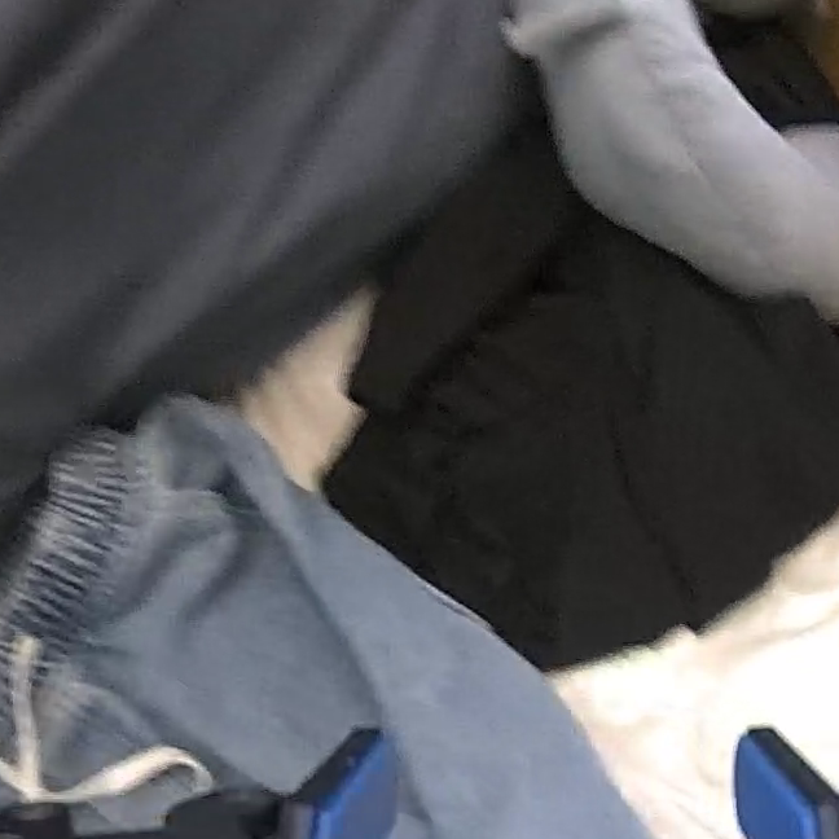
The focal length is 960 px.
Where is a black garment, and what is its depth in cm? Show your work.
Pixel: (596, 444)
Edges: (427, 224), (818, 526)
Size in the image = √((818 − 427)² + (526 − 224)²) = 494 px
Real size ≈ 24.7 cm
Depth = focal length × real size ÷ size in the image = 960 × 24.7 ÷ 494 = 48.0 cm
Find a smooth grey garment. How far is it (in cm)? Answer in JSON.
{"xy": [21, 0], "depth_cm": 26.6}
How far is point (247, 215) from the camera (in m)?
0.407
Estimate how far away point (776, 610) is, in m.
0.495
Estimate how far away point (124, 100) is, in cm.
33.3
